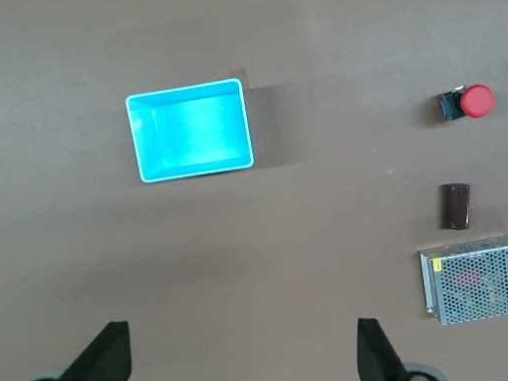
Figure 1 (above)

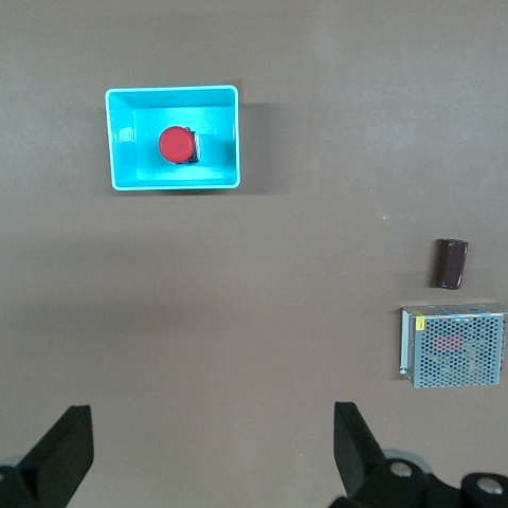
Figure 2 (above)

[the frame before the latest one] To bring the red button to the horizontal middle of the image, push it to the left.
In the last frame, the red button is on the left.
